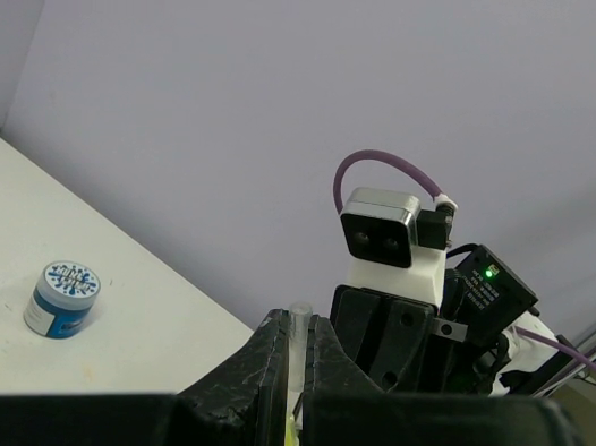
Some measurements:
Q1. Need to know how long the blue-white tin is before moving on.
A1. about 0.092 m

Q2. What's the range from the camera to the blue-white tin?
A2. about 0.499 m

